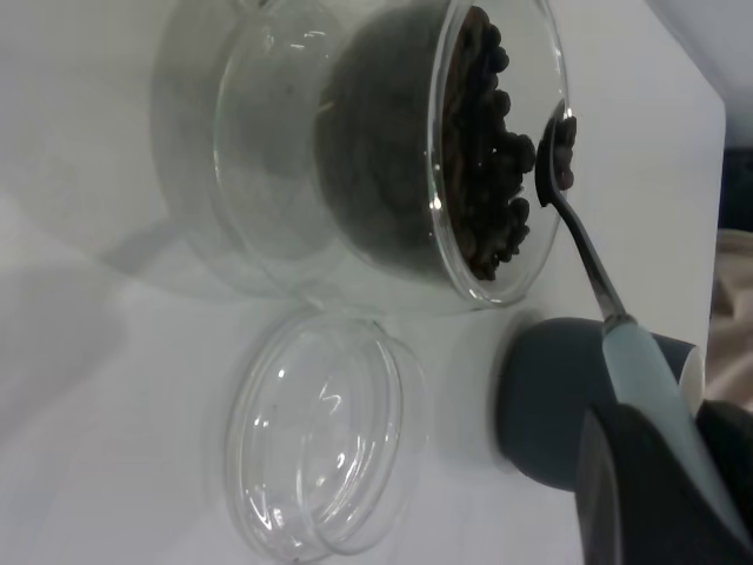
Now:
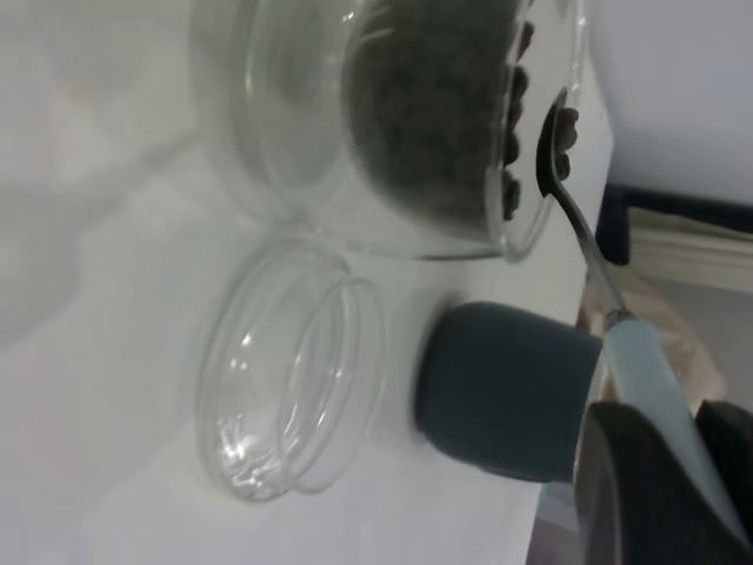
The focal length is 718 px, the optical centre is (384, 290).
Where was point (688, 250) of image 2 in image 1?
out of view
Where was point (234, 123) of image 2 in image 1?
[213, 210]
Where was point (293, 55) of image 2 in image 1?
[268, 131]
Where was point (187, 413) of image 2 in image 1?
[213, 493]
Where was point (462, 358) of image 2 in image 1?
[537, 381]
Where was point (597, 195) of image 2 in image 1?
[709, 169]
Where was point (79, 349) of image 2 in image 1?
[77, 456]
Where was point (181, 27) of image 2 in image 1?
[134, 138]
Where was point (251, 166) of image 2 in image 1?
[240, 246]
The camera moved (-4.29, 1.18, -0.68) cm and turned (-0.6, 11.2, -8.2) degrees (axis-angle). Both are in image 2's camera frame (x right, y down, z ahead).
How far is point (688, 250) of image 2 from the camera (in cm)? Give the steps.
In image 1: out of view, so can't triangulate
Estimated depth ≈ 141.5 cm
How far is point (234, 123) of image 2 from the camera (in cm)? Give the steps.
In image 1: (213, 210)
Lens distortion: small
With the camera's turn undone = (213, 210) rotated by (0.6, -11.2, 8.2) degrees = (71, 161)
Disparity in x = 71 - 234 = -163 px
Pixels from centre = 71 - 384 = -313 px
Depth = (focal length × move right - pixels from centre × move ahead) / disparity = (718 × (-4.29) - (-313) × (-0.68)) / (-163) = (-3080.22 - 212.84) / (-163) = -3293.06 / (-163) = 20.2 cm
